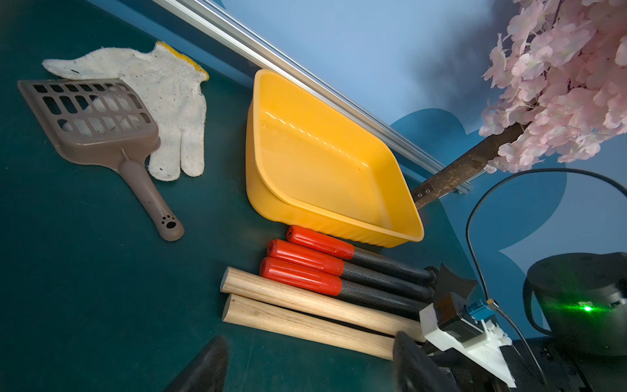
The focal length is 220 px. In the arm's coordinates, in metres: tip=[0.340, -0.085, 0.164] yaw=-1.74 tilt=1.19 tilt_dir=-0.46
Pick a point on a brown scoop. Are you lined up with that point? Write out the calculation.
Brown scoop: at (96, 121)
Spot straight below the gripper: (212, 362)
Error right in the picture ≈ -0.158 m
Error up in the picture ≈ 0.175 m
Picture right, in the arm's axes = (cos(yaw), sin(yaw)) = (cos(-1.74), sin(-1.74)) = (-0.168, -0.986)
Picture up, in the arm's axes = (-sin(yaw), cos(yaw)) = (0.986, -0.168)
Move = error right · picture right + error up · picture up = -0.158 · (-0.168, -0.986) + 0.175 · (0.986, -0.168) = (0.199, 0.126) m
New position = tip + move = (0.340, -0.085) + (0.199, 0.126) = (0.539, 0.041) m
Length of the move = √(0.199² + 0.126²) = 0.236 m
Lined up (within 0.02 m)? 0.236 ≥ 0.02, so no
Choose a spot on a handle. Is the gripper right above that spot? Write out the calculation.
Handle: at (131, 169)
Spot straight below the gripper: (212, 362)
Error right in the picture ≈ -0.118 m
Error up in the picture ≈ 0.145 m
Picture right, in the arm's axes = (cos(yaw), sin(yaw)) = (cos(-1.74), sin(-1.74)) = (-0.168, -0.986)
Picture up, in the arm's axes = (-sin(yaw), cos(yaw)) = (0.986, -0.168)
Move = error right · picture right + error up · picture up = -0.118 · (-0.168, -0.986) + 0.145 · (0.986, -0.168) = (0.163, 0.092) m
New position = tip + move = (0.340, -0.085) + (0.163, 0.092) = (0.503, 0.007) m
Length of the move = √(0.163² + 0.092²) = 0.187 m
Lined up (within 0.02 m)? 0.187 ≥ 0.02, so no
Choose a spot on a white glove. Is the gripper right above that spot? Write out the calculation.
White glove: at (164, 76)
Spot straight below the gripper: (212, 362)
Error right in the picture ≈ -0.142 m
Error up in the picture ≈ 0.295 m
Picture right, in the arm's axes = (cos(yaw), sin(yaw)) = (cos(-1.74), sin(-1.74)) = (-0.168, -0.986)
Picture up, in the arm's axes = (-sin(yaw), cos(yaw)) = (0.986, -0.168)
Move = error right · picture right + error up · picture up = -0.142 · (-0.168, -0.986) + 0.295 · (0.986, -0.168) = (0.315, 0.090) m
New position = tip + move = (0.340, -0.085) + (0.315, 0.090) = (0.655, 0.005) m
Length of the move = √(0.315² + 0.090²) = 0.328 m
Lined up (within 0.02 m)? 0.328 ≥ 0.02, so no
